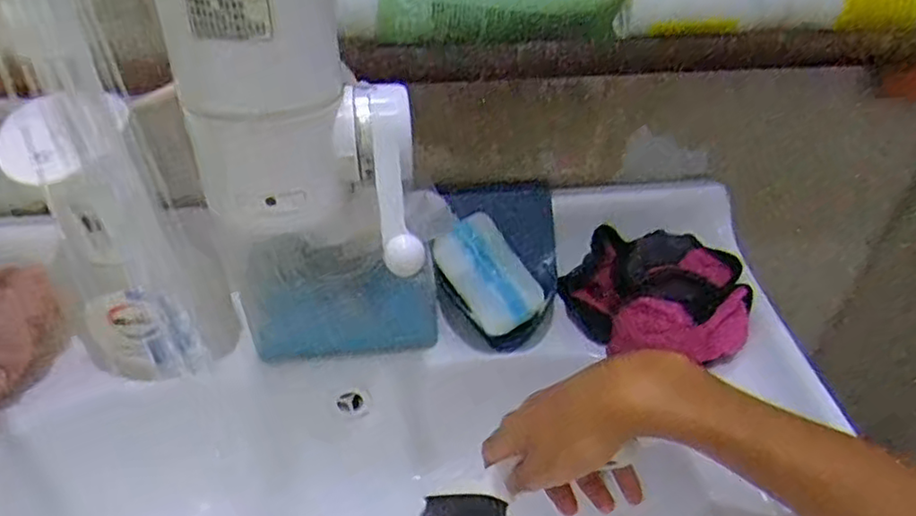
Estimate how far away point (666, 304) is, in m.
0.444
